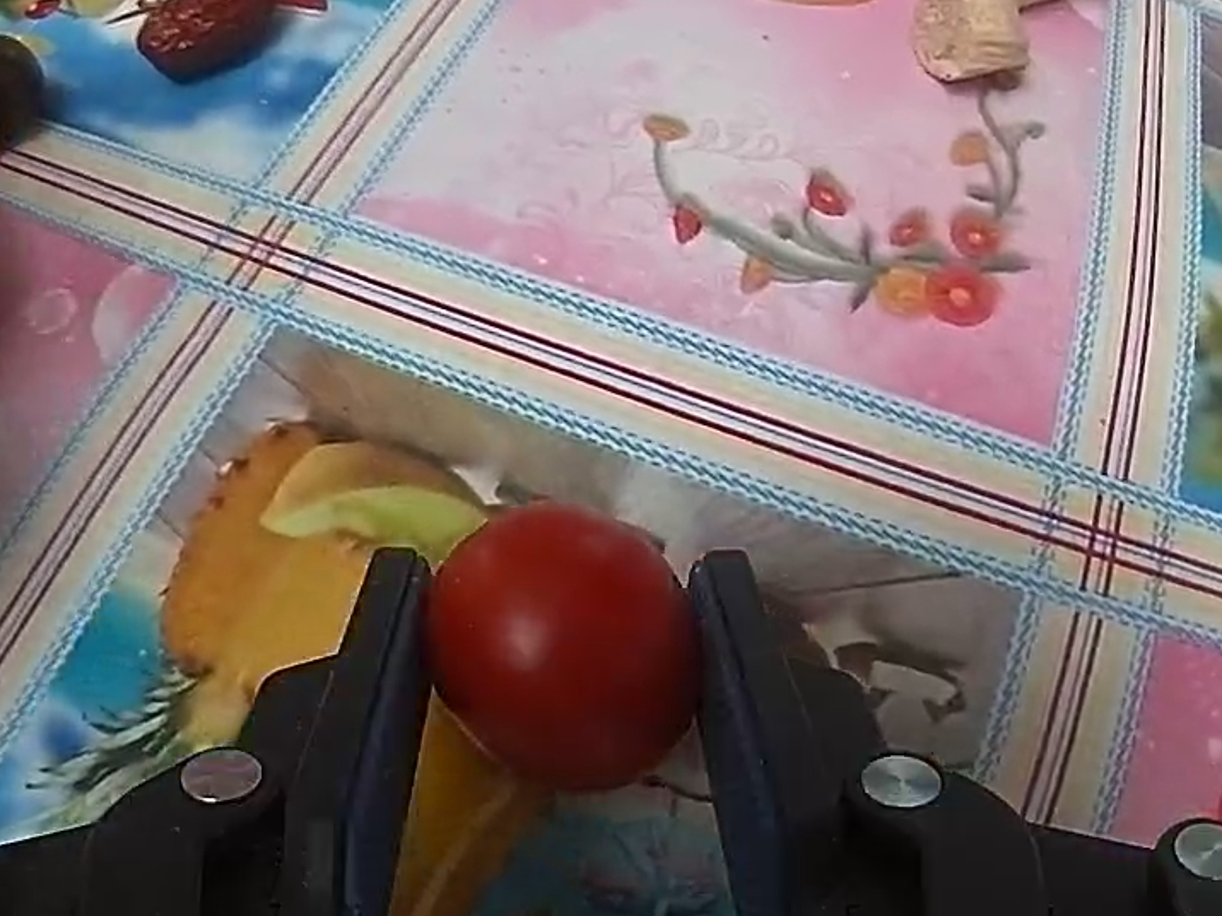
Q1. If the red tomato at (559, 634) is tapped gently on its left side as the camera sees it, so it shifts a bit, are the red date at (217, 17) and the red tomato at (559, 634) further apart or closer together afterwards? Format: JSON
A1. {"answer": "further apart"}

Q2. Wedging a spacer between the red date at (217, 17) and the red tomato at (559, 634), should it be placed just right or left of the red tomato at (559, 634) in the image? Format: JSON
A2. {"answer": "left"}

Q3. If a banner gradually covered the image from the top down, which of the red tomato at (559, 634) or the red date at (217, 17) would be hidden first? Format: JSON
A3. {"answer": "the red date"}

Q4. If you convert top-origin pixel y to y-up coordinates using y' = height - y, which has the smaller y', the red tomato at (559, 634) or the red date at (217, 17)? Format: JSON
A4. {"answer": "the red tomato"}

